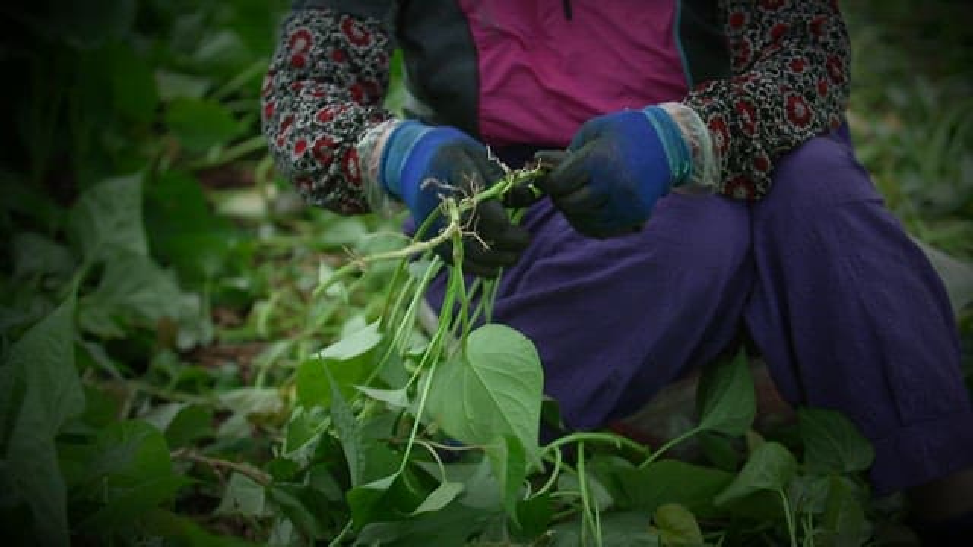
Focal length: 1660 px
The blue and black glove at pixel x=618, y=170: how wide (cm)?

Roughly 11.1cm

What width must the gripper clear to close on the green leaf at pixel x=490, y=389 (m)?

Roughly 0.112m

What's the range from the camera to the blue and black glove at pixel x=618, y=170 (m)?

Roughly 1.600m

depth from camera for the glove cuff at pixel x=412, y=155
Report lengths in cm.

Roughly 165.5cm

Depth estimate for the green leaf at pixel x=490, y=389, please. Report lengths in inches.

Roughly 60.1in

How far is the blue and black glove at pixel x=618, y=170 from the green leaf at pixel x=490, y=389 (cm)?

Roughly 25.1cm

